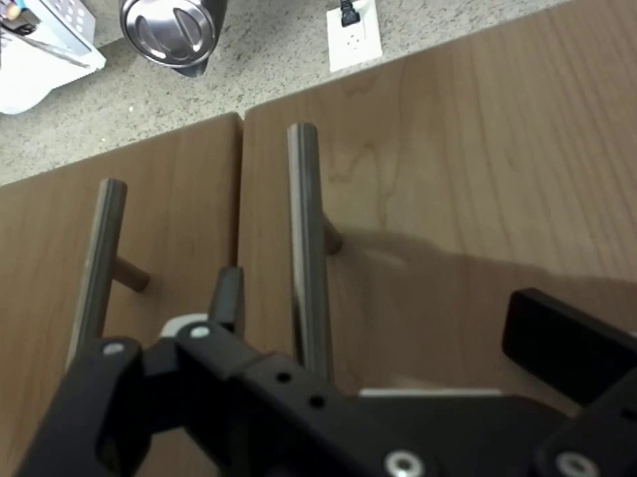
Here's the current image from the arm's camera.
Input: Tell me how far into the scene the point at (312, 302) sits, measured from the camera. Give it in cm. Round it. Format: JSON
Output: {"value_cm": 15}
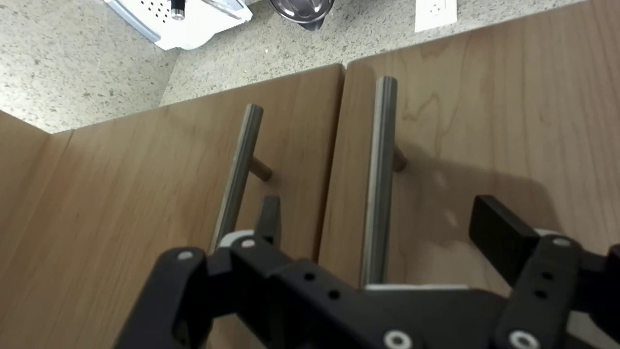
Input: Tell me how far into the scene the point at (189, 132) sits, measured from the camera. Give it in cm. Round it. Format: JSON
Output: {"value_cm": 31}
